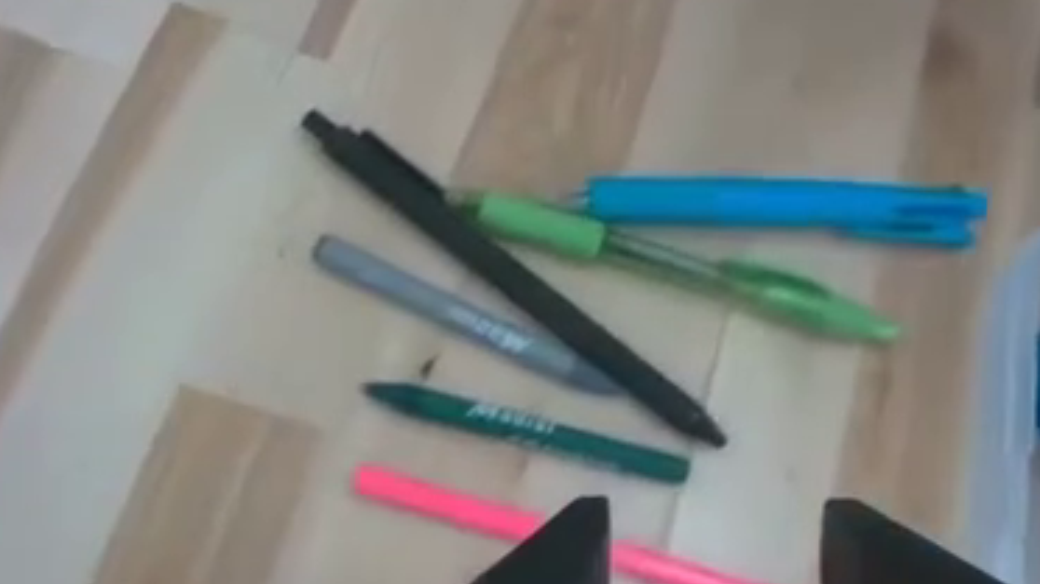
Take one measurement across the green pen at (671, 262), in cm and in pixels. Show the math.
True size ≈ 13.5 cm
Edges: (460, 198), (896, 330)
Apparent size = sqrt((896 - 460)^2 + (330 - 198)^2) = 456 px
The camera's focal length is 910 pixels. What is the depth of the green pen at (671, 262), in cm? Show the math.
Distance = focal length * true size / apparent size = 910 * 13.5 / 456 = 26.9 cm
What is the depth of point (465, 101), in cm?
26.6
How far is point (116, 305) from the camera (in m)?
0.228
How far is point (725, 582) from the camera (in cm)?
24.8
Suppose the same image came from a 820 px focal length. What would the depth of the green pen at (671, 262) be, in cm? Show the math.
Distance = focal length * true size / apparent size = 820 * 13.5 / 456 = 24.3 cm
